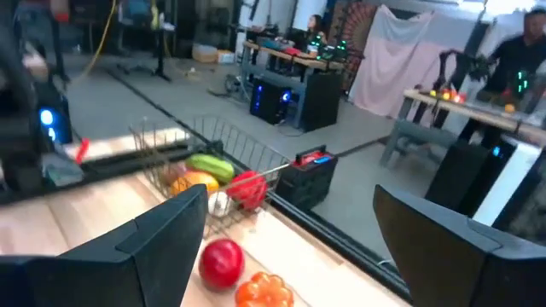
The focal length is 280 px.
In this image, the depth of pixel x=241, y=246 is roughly 0.50 m.
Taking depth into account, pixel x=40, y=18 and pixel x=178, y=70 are 1.97 m apart.
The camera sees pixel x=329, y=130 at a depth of 3.68 m.
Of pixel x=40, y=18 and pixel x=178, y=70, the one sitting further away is pixel x=178, y=70.
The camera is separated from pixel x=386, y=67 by 4.24 m.
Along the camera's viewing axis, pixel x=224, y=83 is 4.33 m out.
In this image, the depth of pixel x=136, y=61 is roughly 4.28 m.
